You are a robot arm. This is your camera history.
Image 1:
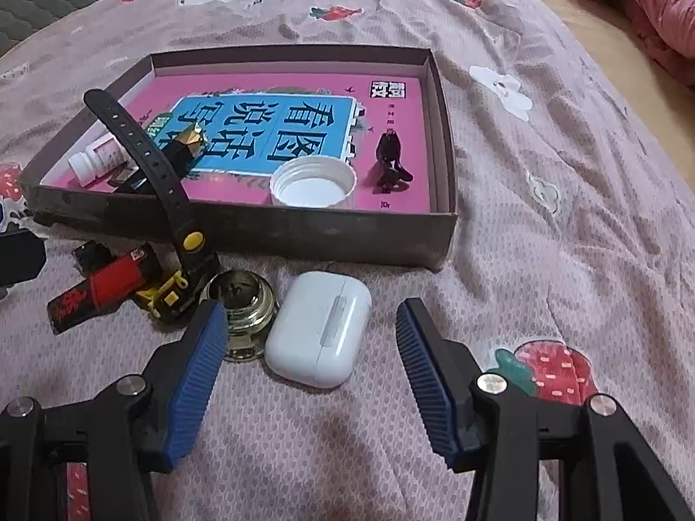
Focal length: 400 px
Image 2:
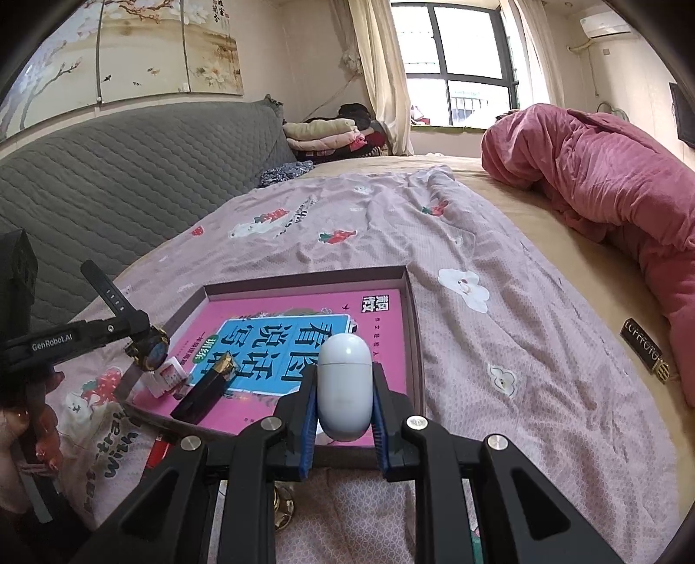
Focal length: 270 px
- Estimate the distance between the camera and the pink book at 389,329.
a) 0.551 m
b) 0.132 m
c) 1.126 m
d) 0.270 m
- d
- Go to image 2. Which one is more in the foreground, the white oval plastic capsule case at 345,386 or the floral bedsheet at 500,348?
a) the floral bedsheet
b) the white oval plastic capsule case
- b
